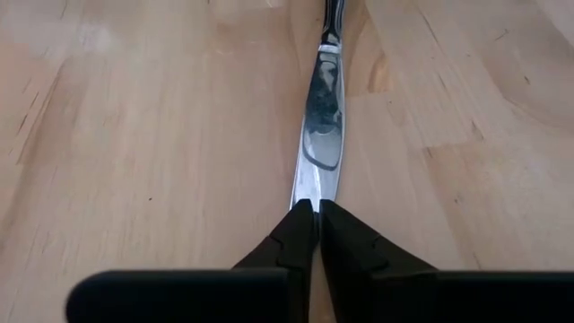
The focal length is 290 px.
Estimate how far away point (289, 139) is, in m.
0.131
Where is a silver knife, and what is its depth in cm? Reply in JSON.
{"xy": [317, 170], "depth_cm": 11.6}
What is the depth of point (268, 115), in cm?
13.8
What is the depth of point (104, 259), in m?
0.111
